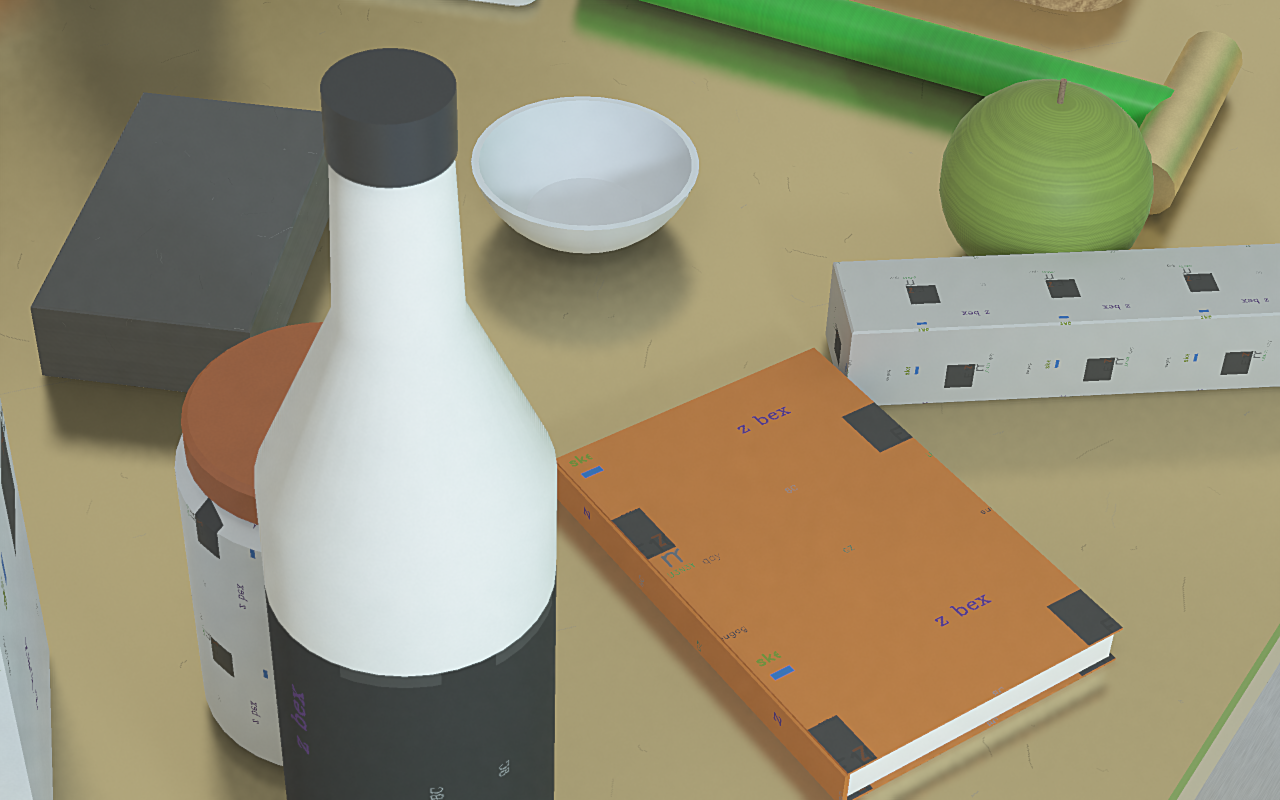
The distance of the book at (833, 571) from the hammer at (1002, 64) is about 31.9 cm.
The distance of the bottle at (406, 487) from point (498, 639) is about 5.6 cm.
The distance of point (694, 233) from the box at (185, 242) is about 20.8 cm.
